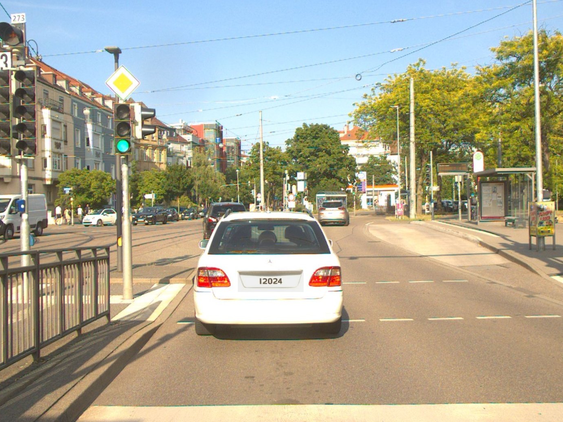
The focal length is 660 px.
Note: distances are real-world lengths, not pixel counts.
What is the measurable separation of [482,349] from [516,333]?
1.02m

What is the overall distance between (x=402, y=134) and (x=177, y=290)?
51296 millimetres

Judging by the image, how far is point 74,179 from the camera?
224 ft

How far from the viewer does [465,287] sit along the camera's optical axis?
12.1 meters

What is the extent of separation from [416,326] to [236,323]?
2.81m

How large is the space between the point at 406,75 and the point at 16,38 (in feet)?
167

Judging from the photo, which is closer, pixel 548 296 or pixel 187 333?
pixel 187 333

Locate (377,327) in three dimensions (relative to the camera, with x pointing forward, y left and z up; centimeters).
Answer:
(860, -126, -145)

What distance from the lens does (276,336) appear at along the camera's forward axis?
747 centimetres

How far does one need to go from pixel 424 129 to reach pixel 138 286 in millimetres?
47453

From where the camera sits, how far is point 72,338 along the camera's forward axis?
713 centimetres

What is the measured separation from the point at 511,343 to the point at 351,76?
118 ft

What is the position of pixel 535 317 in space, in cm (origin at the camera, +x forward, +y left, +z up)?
(910, -351, -140)

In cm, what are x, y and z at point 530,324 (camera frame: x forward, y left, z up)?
(854, -324, -140)

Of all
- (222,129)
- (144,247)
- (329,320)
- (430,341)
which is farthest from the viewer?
(222,129)

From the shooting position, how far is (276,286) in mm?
7069

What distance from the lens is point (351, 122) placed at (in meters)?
59.1

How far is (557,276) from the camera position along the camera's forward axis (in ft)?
43.2

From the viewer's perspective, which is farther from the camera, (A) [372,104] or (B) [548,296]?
(A) [372,104]

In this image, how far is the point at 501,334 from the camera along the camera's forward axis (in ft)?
25.9

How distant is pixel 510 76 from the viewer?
37872 millimetres

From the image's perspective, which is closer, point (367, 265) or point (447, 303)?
point (447, 303)

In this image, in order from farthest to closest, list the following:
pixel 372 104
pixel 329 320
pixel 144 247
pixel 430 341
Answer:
pixel 372 104 > pixel 144 247 > pixel 430 341 > pixel 329 320
